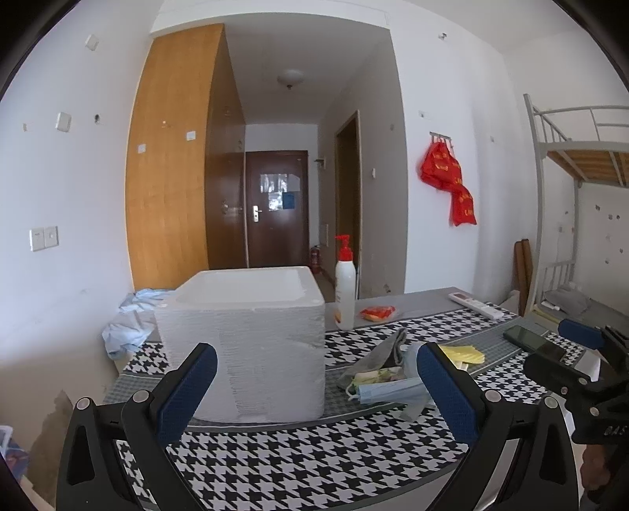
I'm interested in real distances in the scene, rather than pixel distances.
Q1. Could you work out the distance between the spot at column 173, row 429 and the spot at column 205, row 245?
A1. 1.455 m.

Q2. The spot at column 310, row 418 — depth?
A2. 0.261 m.

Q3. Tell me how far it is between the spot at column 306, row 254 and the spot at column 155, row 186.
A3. 2.999 m.

